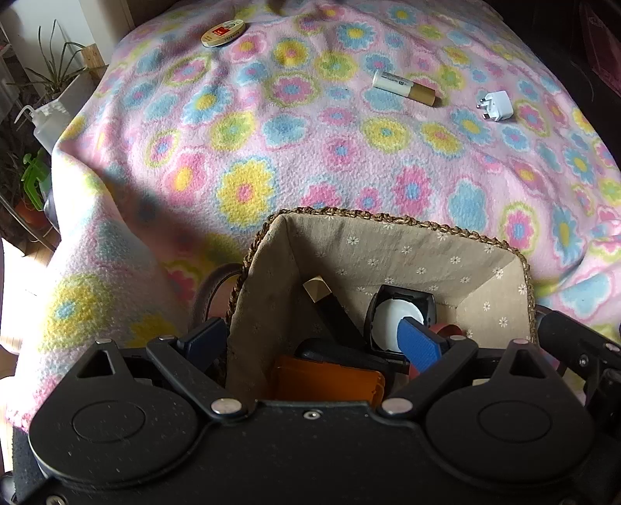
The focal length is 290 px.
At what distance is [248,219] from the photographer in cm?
25.0

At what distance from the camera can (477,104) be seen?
0.322 meters

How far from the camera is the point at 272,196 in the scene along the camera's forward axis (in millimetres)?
244

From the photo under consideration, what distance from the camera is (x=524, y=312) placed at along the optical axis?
0.187m

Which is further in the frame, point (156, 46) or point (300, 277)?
point (156, 46)

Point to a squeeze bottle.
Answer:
(43, 121)

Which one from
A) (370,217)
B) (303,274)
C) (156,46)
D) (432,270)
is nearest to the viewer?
(370,217)

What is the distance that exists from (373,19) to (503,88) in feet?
0.770

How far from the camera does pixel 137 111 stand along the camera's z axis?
0.286m

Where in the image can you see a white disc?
(400, 315)

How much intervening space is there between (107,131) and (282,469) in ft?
1.263

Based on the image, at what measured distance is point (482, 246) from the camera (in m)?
0.210

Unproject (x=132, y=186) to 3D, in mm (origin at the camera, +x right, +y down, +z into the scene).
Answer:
(-196, -72, 263)

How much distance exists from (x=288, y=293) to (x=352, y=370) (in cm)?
8.9

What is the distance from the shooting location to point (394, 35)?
0.339 m

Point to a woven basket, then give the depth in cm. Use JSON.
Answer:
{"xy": [388, 218], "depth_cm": 21.8}

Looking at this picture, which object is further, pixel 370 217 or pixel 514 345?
pixel 370 217

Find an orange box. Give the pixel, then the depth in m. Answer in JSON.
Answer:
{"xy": [330, 383], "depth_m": 0.206}

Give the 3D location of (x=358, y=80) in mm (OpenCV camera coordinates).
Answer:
(58, -220, 320)

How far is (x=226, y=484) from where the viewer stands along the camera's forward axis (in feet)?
0.122

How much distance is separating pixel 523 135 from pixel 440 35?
0.249 metres
